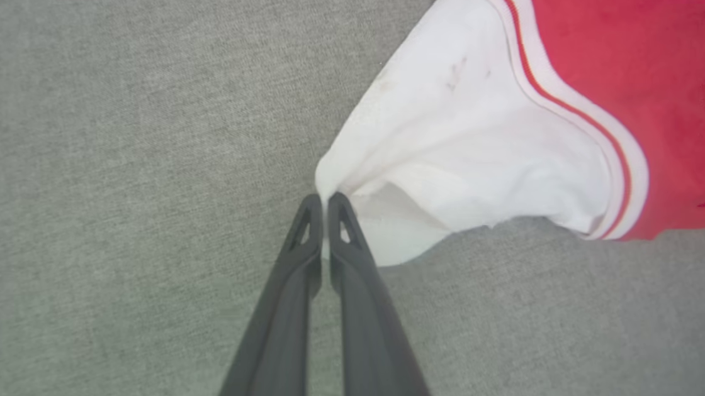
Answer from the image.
- is point (68, 369) more distant from the lens than point (607, 381)
- No.
- How far back from the lens is point (440, 70)? Reply in plain English.
- It's roughly 4.9 inches from the lens.
- the depth at point (286, 99)? Reply in plain English.
- 5.4 inches from the camera.
- Taking 9 inches as the threshold, is point (518, 21) beyond it from the camera?
- No.
